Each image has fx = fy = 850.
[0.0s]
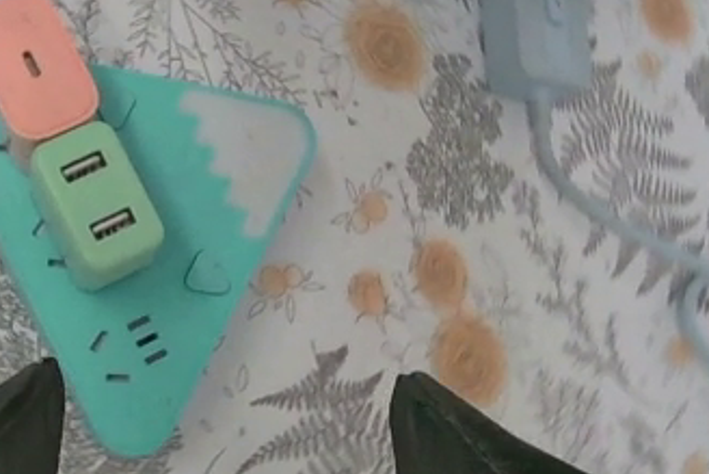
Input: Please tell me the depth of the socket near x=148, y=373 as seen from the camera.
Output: 28.1 cm
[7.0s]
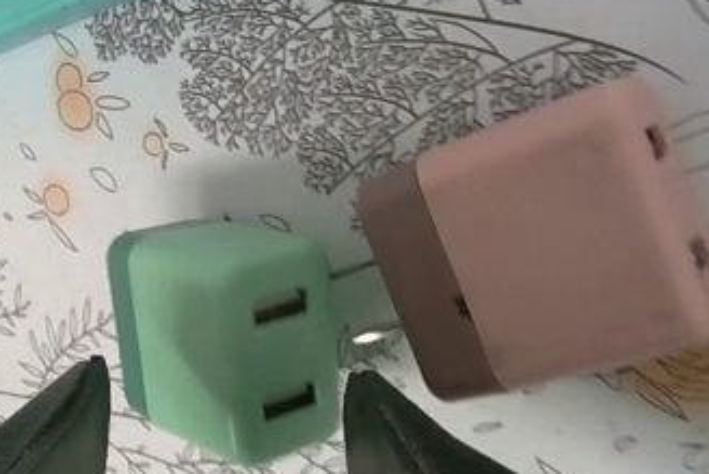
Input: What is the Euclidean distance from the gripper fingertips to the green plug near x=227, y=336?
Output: 0.9 cm
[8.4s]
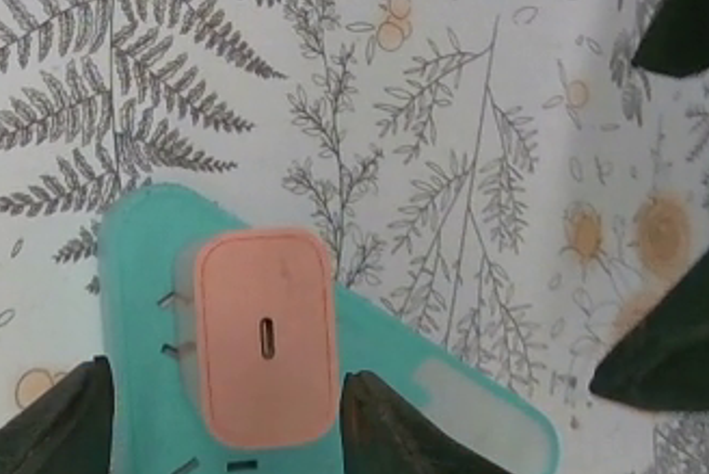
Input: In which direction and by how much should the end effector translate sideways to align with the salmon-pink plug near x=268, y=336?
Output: right by 0.8 cm
